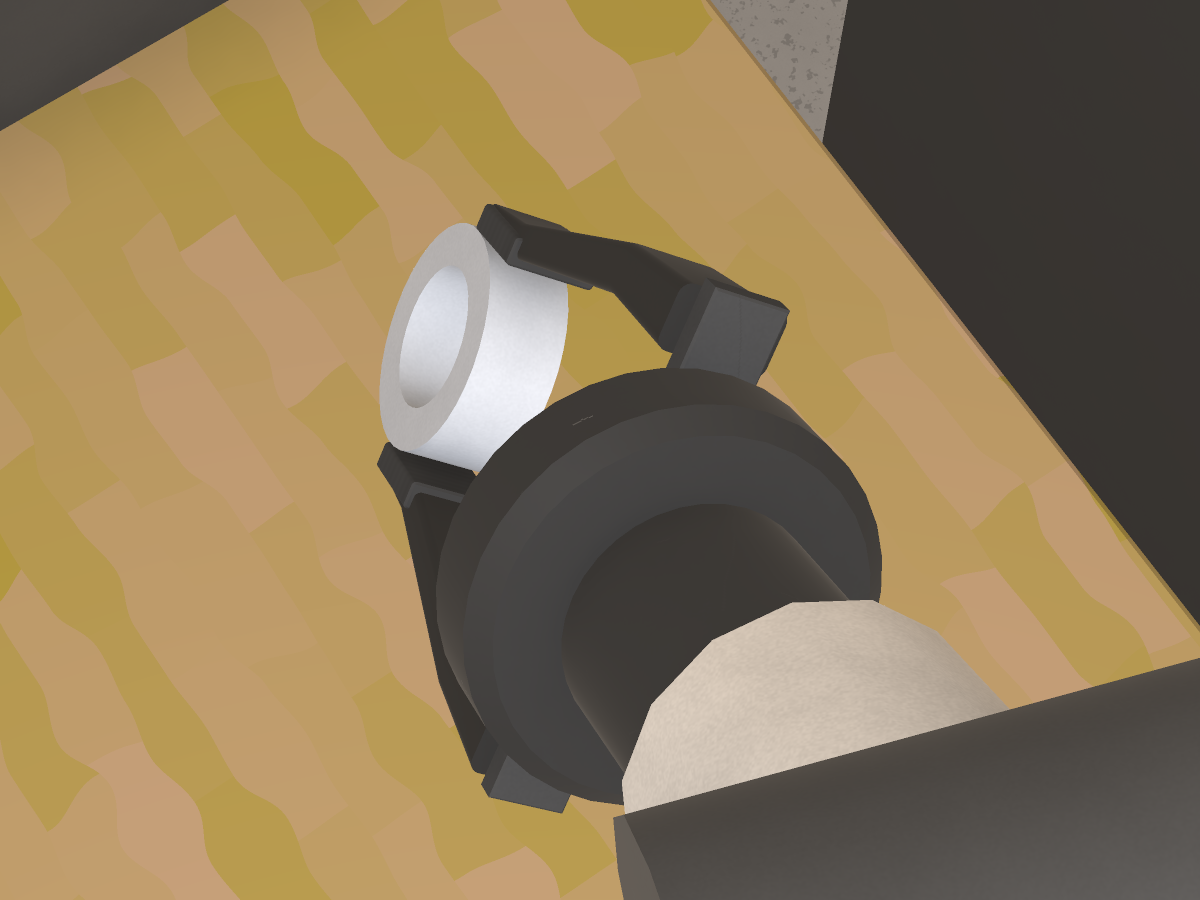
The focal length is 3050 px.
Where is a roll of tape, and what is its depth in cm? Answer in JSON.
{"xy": [489, 358], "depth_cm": 63.9}
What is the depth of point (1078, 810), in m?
0.417
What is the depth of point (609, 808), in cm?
87.8
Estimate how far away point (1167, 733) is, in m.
0.424
